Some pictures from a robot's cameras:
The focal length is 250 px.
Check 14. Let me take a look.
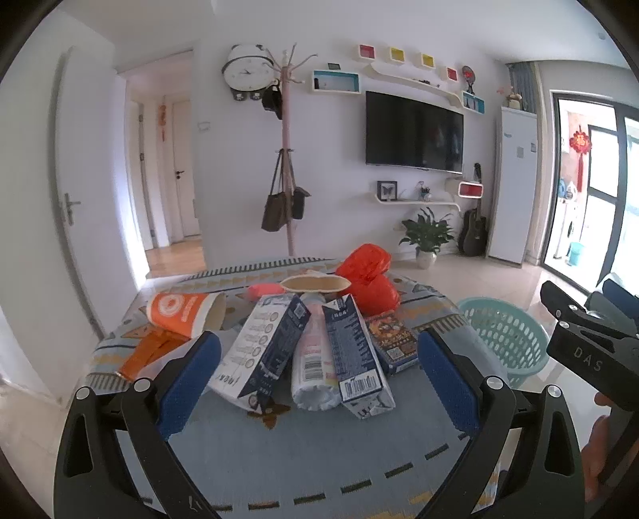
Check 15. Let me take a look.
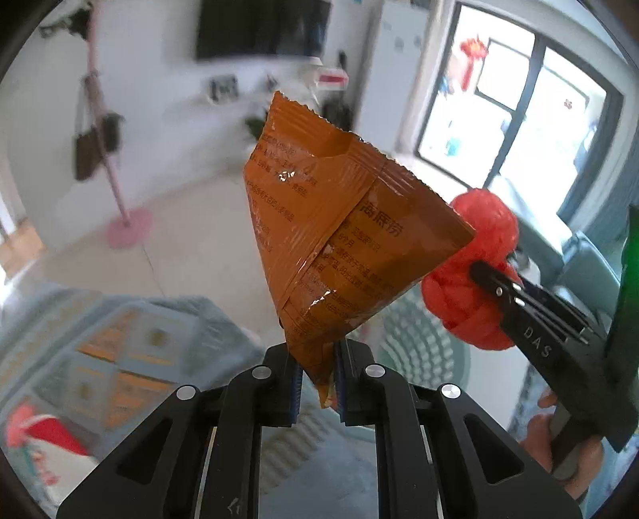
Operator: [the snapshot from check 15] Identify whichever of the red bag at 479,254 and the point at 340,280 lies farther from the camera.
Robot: It would be the red bag at 479,254.
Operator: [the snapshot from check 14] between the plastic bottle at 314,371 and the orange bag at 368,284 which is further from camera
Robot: The orange bag sits farther back.
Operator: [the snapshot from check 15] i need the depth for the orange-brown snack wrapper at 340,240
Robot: Roughly 0.063 m.
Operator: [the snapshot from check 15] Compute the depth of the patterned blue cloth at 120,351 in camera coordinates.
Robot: It's roughly 0.142 m from the lens.
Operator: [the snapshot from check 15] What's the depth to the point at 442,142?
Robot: The depth is 2.965 m.
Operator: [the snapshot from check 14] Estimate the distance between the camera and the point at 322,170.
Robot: It's roughly 1.832 m from the lens.
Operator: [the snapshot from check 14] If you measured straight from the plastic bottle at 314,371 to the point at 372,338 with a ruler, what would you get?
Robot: ~0.110 m
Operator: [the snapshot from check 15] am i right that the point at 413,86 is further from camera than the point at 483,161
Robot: No.
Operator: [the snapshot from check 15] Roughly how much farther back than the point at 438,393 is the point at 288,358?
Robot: It's 0.023 m farther away.
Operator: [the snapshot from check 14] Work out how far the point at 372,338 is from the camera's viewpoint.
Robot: Its depth is about 0.299 m.
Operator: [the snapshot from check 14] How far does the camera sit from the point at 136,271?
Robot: The camera is 1.798 m from the point at 136,271.
